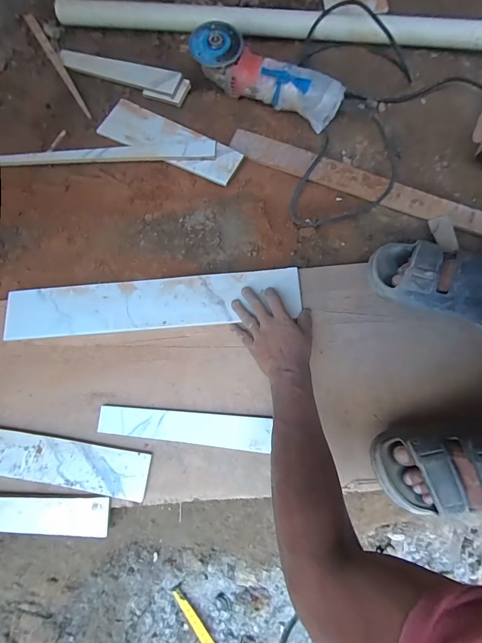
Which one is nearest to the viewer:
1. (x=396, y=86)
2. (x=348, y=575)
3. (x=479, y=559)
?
(x=348, y=575)

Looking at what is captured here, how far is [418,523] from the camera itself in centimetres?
50.1

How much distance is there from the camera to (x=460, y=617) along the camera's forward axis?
162 mm

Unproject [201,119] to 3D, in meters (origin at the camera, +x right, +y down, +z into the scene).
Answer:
(-0.076, -0.387, 0.641)

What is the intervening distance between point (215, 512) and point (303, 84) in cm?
72.7

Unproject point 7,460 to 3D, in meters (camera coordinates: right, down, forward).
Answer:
(-0.357, 0.212, 0.508)

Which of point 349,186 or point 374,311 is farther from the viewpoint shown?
point 349,186

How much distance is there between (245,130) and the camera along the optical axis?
629 mm

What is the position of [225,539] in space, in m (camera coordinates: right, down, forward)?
(-0.024, 0.325, 0.501)

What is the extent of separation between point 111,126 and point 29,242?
0.857ft

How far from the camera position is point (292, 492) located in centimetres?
28.8

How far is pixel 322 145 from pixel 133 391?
0.56 m

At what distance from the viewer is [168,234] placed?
2.022ft

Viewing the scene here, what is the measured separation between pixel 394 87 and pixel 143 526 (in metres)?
0.92

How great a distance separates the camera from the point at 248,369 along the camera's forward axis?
0.53 metres

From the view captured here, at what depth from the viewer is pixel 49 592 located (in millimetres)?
505

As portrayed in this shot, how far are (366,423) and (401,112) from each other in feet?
1.92

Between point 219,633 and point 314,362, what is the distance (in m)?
0.44

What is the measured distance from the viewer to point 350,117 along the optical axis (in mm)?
643

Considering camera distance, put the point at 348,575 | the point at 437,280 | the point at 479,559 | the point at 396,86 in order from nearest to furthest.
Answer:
1. the point at 348,575
2. the point at 437,280
3. the point at 479,559
4. the point at 396,86

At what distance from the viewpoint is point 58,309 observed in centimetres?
56.1

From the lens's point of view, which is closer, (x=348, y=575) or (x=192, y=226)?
(x=348, y=575)

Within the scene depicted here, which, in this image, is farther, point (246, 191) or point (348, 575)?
point (246, 191)
